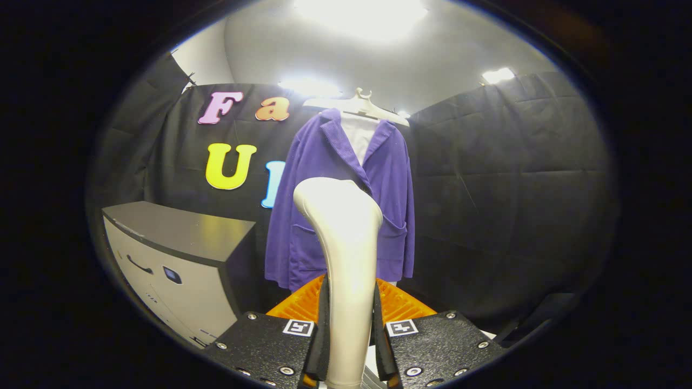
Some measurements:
can see the cream-white garment steamer: 1
the purple corduroy jacket z-depth: 51.2 centimeters
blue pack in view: 0
